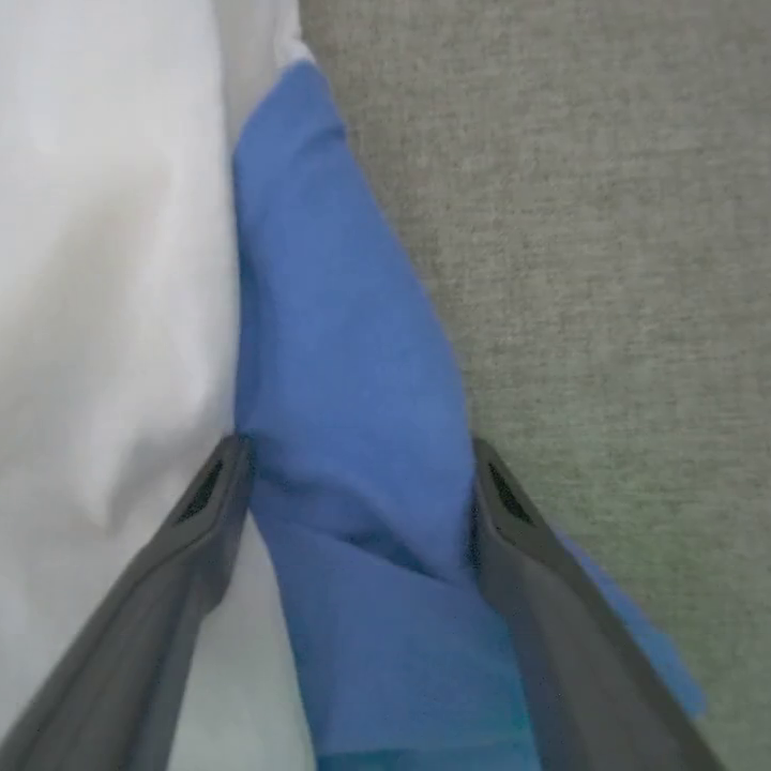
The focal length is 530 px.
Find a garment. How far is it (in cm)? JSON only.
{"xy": [351, 419], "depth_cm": 9.6}
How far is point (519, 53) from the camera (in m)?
0.10
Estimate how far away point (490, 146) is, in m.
0.10
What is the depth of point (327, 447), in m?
0.10
